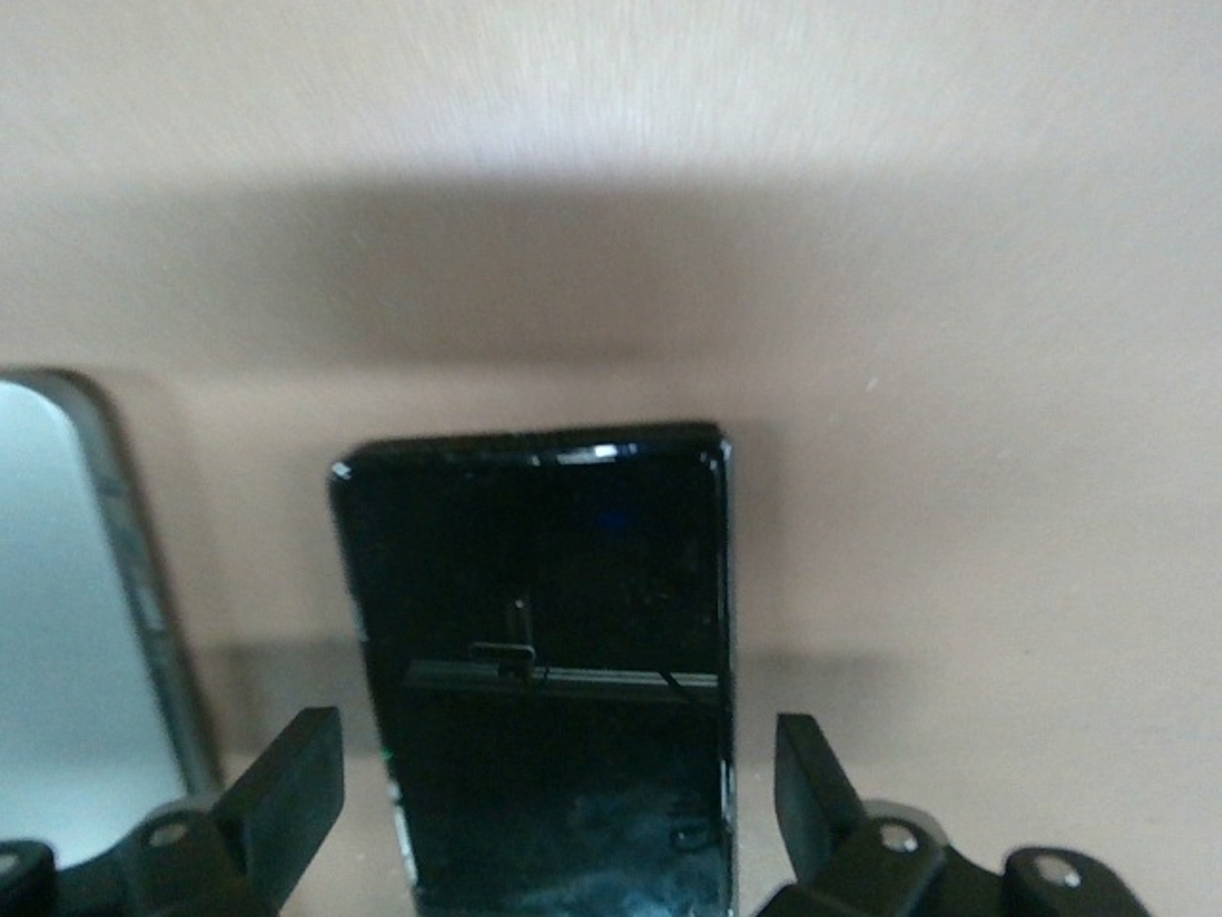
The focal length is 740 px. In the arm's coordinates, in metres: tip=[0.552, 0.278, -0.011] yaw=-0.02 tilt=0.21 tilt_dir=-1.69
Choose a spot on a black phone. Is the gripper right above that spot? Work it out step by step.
Black phone: at (537, 631)
Going straight down, the gripper lands at: (567, 730)
Offset right in the image ≈ -0.003 m
Offset up in the image ≈ 0.036 m
Image right, in the arm's axes = (cos(yaw), sin(yaw)) = (cos(-0.02), sin(-0.02)) = (1.000, -0.020)
Image up, in the arm's axes = (-sin(yaw), cos(yaw)) = (0.020, 1.000)
Move = offset right × image right + offset up × image up = -0.003 × (1.000, -0.020) + 0.036 × (0.020, 1.000) = (-0.002, 0.036) m
New position = tip + move = (0.552, 0.278) + (-0.002, 0.036) = (0.550, 0.314) m
Length of the move = √((-0.002)² + 0.036²) = 0.036 m
Lined up (within 0.02 m)? 0.036 ≥ 0.02, so no
